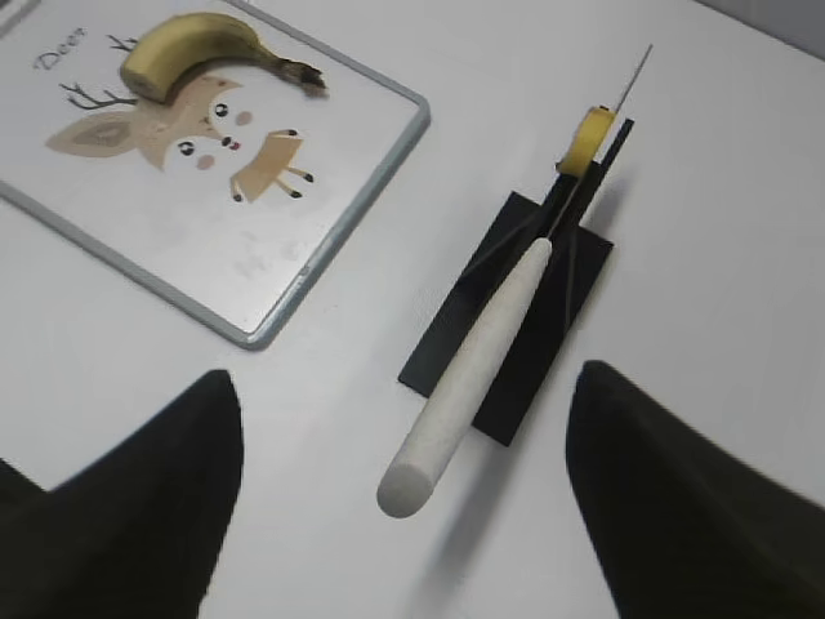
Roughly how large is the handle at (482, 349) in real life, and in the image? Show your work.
Real span ≈ 13.2 cm
Edges: (390, 516), (544, 241)
Span in pixels = sqrt((544 - 390)^2 + (516 - 241)^2) = 315 px
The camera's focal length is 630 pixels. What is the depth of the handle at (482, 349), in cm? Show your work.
Depth = focal length * real span / span in pixels = 630 * 13.2 / 315 = 26.4 cm
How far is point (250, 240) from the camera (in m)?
0.417
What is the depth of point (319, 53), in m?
0.476
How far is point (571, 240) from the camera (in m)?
0.300
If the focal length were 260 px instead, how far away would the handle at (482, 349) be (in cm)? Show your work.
Depth = focal length * real span / span in pixels = 260 * 13.2 / 315 = 10.9 cm
